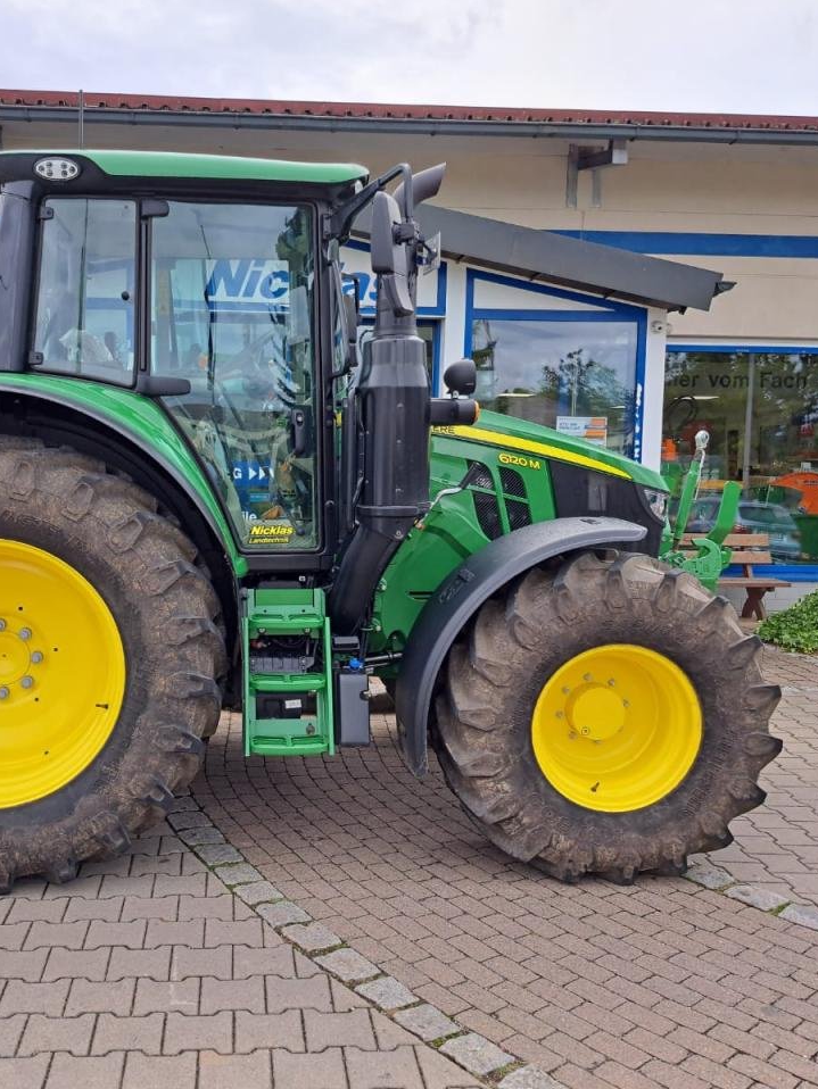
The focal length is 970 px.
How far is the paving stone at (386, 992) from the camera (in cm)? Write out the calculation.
Edge pixels: (353, 988), (418, 1001)
True span: about 19.0 cm
Span in the image = sqrt((418 - 353)^2 + (1001 - 988)^2) = 66 px
Depth = focal length * true span / span in the image = 970 * 19.0 / 66 = 279.2 cm
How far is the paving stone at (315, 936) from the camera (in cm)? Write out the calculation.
Edge pixels: (281, 932), (341, 942)
True span: about 19.8 cm
Span in the image = sqrt((341 - 281)^2 + (942 - 932)^2) = 61 px
Depth = focal length * true span / span in the image = 970 * 19.8 / 61 = 314.9 cm
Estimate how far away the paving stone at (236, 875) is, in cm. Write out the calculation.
Edge pixels: (212, 869), (267, 882)
True span: about 20.9 cm
Span in the image = sqrt((267 - 212)^2 + (882 - 869)^2) = 57 px
Depth = focal length * true span / span in the image = 970 * 20.9 / 57 = 355.7 cm
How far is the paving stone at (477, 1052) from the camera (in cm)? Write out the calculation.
Edge pixels: (438, 1048), (515, 1061)
True span: about 20.1 cm
Span in the image = sqrt((515 - 438)^2 + (1061 - 1048)^2) = 78 px
Depth = focal length * true span / span in the image = 970 * 20.1 / 78 = 250.0 cm
